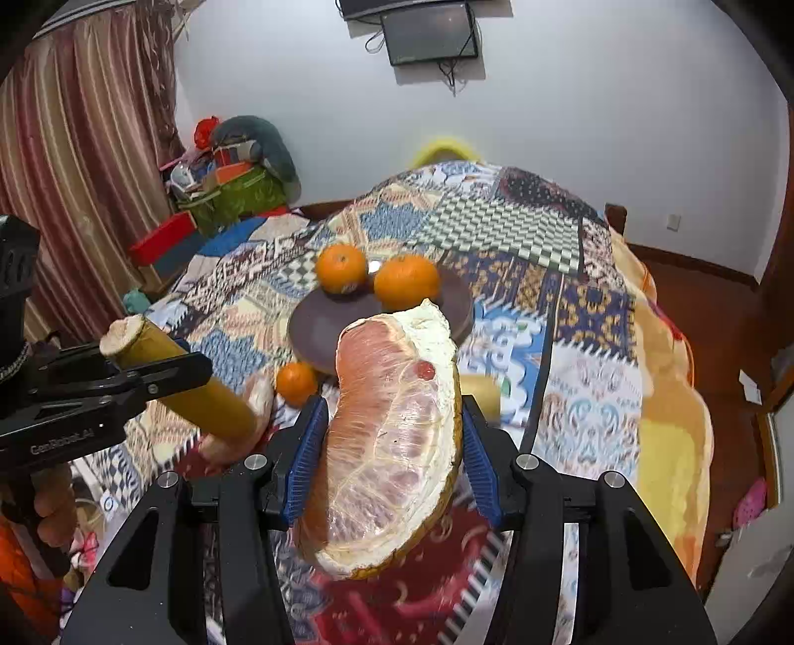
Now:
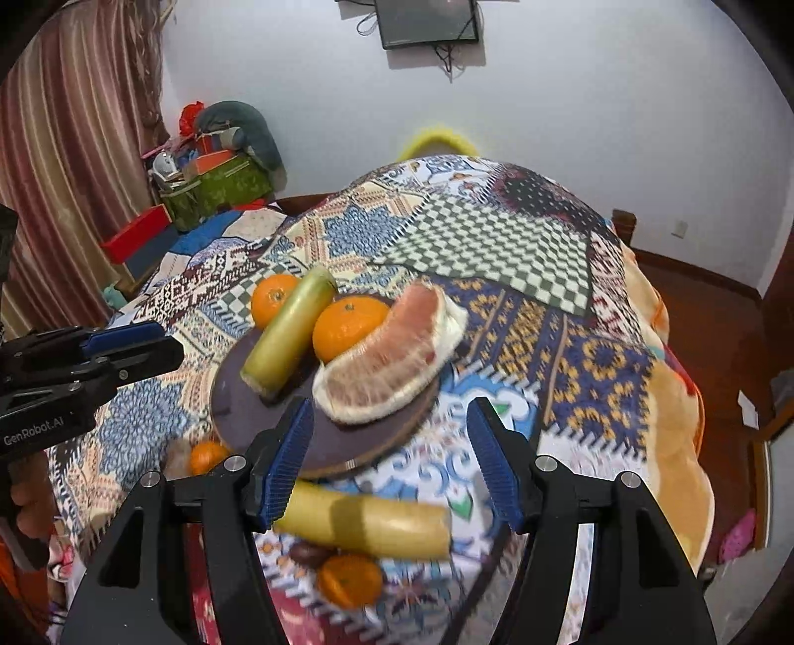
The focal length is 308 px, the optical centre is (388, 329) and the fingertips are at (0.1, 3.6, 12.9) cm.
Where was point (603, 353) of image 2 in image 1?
[593, 294]
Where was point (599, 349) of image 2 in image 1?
[589, 291]
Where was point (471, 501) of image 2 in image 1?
[509, 383]
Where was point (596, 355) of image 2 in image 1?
[587, 295]
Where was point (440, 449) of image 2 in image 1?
[480, 350]
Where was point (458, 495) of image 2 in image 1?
[498, 380]
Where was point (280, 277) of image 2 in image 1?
[340, 247]
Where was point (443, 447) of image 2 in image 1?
[483, 350]
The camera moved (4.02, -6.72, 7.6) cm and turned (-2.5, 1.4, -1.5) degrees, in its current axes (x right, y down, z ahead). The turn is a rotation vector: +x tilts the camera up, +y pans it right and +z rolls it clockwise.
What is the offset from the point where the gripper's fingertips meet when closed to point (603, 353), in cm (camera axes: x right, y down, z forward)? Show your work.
Same point in image 1: (593, 294)
Lens distortion: too large to triangulate
Estimated depth: about 21.3 cm
Right of the camera: about 18.2 cm
Down from the camera: about 2.0 cm
Offset = (right, down, depth) - fingertips = (18.2, 2.0, 21.3) - (0.1, 3.6, 12.9) = (18.1, -1.6, 8.4) cm
Would closing now pinch that exact spot? no
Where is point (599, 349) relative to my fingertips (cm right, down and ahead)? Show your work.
Same point in image 1: (589, 291)
Lens distortion: too large to triangulate
Estimated depth: about 21.5 cm
Right of the camera: about 17.9 cm
Down from the camera: about 1.7 cm
Offset = (right, down, depth) - fingertips = (17.9, 1.7, 21.5) - (0.1, 3.6, 12.9) = (17.8, -1.9, 8.6) cm
Would closing now pinch that exact spot? no
